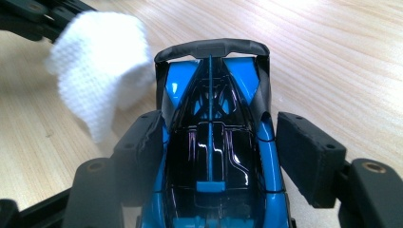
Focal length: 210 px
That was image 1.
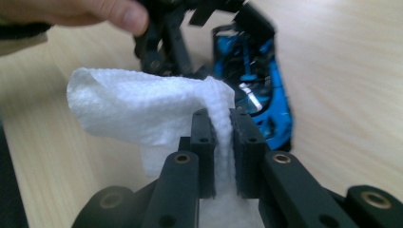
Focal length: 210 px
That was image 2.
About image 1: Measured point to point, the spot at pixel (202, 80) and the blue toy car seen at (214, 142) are 46 millimetres apart.
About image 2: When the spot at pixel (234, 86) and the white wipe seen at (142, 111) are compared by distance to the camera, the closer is the white wipe seen at (142, 111).
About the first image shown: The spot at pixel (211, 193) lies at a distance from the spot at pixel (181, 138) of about 25 millimetres.
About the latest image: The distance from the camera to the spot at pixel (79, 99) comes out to 99 millimetres.
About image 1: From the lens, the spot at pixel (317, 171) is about 65 millimetres away.
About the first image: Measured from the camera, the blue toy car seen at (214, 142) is 80 millimetres away.
